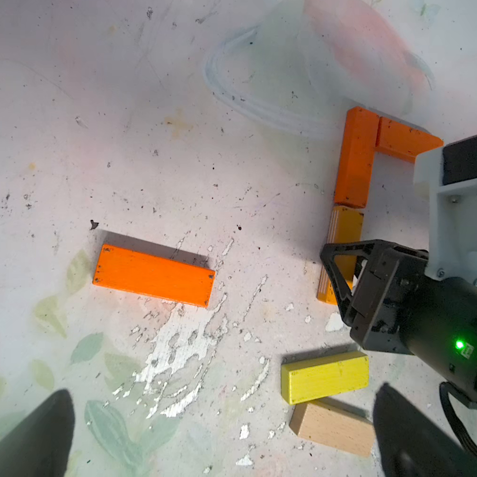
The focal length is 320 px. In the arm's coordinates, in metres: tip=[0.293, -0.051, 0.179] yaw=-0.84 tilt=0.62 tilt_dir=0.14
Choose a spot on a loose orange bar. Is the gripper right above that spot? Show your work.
Loose orange bar: pixel (154, 276)
Where the gripper would land: (147, 291)
Offset right in the image ≈ 0.005 m
Offset up in the image ≈ 0.012 m
Image right, in the arm's axes = (cos(yaw), sin(yaw)) = (cos(-0.84), sin(-0.84)) = (0.667, -0.745)
Image up, in the arm's axes = (-sin(yaw), cos(yaw)) = (0.745, 0.667)
Move = offset right × image right + offset up × image up = 0.005 × (0.667, -0.745) + 0.012 × (0.745, 0.667) = (0.012, 0.004) m
New position = tip + move = (0.293, -0.051) + (0.012, 0.004) = (0.305, -0.047) m
Distance to move = √(0.012² + 0.004²) = 0.013 m
Lined up (within 0.02 m)? 0.013 < 0.02, so yes
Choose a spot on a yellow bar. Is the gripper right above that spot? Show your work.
Yellow bar: pixel (324, 376)
Where the gripper would land: (147, 291)
Offset right in the image ≈ 0.160 m
Offset up in the image ≈ -0.083 m
Image right, in the arm's axes = (cos(yaw), sin(yaw)) = (cos(-0.84), sin(-0.84)) = (0.667, -0.745)
Image up, in the arm's axes = (-sin(yaw), cos(yaw)) = (0.745, 0.667)
Move = offset right × image right + offset up × image up = 0.160 × (0.667, -0.745) + (-0.083) × (0.745, 0.667) = (0.045, -0.175) m
New position = tip + move = (0.293, -0.051) + (0.045, -0.175) = (0.338, -0.226) m
Distance to move = √(0.045² + (-0.175)²) = 0.181 m
Lined up (within 0.02 m)? 0.181 ≥ 0.02, so no
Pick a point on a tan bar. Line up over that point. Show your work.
Tan bar: pixel (331, 427)
Where the gripper would land: (147, 291)
Offset right in the image ≈ 0.168 m
Offset up in the image ≈ -0.128 m
Image right, in the arm's axes = (cos(yaw), sin(yaw)) = (cos(-0.84), sin(-0.84)) = (0.667, -0.745)
Image up, in the arm's axes = (-sin(yaw), cos(yaw)) = (0.745, 0.667)
Move = offset right × image right + offset up × image up = 0.168 × (0.667, -0.745) + (-0.128) × (0.745, 0.667) = (0.017, -0.211) m
New position = tip + move = (0.293, -0.051) + (0.017, -0.211) = (0.310, -0.262) m
Distance to move = √(0.017² + (-0.211)²) = 0.212 m
Lined up before moving (within 0.02 m)? 0.212 ≥ 0.02, so no
